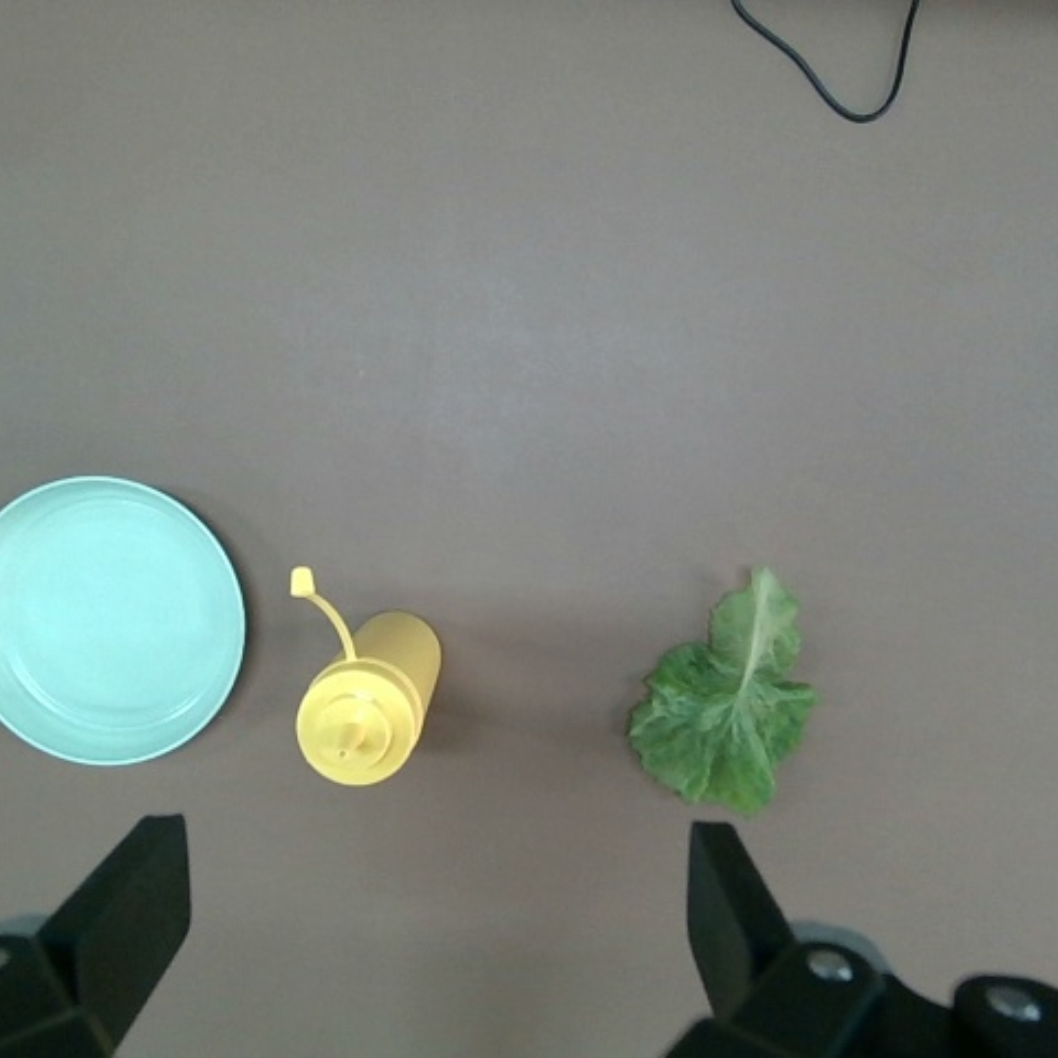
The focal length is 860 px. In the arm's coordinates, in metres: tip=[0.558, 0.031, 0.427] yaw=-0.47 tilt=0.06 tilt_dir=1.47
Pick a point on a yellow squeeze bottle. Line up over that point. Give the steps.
Yellow squeeze bottle: at (362, 710)
Going straight down, the gripper lands at: (496, 583)
Offset right in the picture ≈ -0.063 m
Offset up in the picture ≈ -0.043 m
Picture right, in the arm's axes = (cos(yaw), sin(yaw)) = (cos(-0.47), sin(-0.47)) = (0.892, -0.453)
Picture up, in the arm's axes = (-sin(yaw), cos(yaw)) = (0.453, 0.892)
Move = offset right × picture right + offset up × picture up = -0.063 × (0.892, -0.453) + (-0.043) × (0.453, 0.892) = (-0.076, -0.010) m
Goal = tip + move = (0.558, 0.031) + (-0.076, -0.010) = (0.482, 0.021) m
Length of the move = √((-0.076)² + (-0.010)²) = 0.077 m
Lined up already (within 0.02 m)? 0.077 ≥ 0.02, so no
